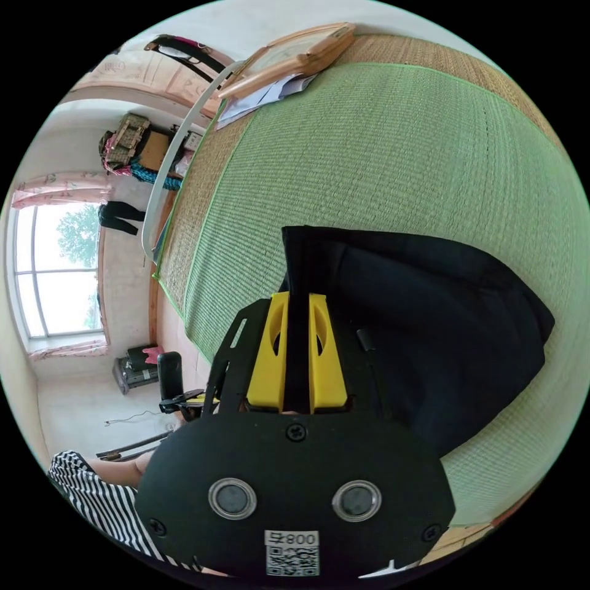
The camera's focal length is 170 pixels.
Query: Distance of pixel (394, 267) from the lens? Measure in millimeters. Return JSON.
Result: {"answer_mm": 196}
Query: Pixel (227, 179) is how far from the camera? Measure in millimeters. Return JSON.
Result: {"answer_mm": 392}
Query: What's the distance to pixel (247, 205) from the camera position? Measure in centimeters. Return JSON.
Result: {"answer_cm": 35.1}
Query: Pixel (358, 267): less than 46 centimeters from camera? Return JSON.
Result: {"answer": true}
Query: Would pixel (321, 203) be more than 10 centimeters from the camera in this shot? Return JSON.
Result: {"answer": true}
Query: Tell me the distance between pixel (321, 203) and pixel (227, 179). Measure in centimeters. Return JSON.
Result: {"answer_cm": 32.7}
